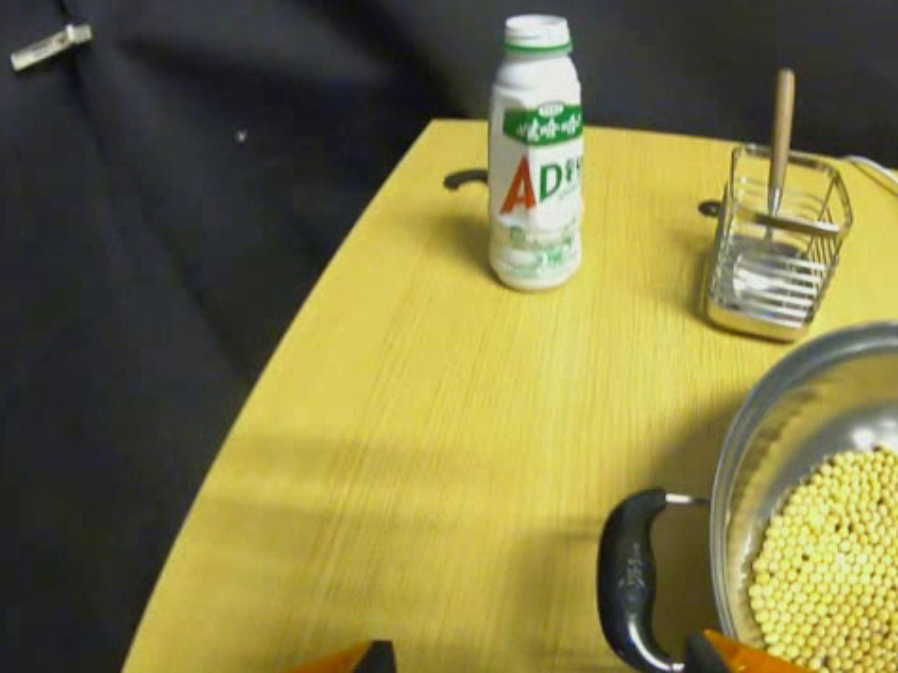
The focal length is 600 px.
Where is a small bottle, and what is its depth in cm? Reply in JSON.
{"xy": [539, 101], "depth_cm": 30.6}
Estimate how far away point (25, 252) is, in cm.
42.9
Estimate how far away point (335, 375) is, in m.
0.343
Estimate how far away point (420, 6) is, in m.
0.518
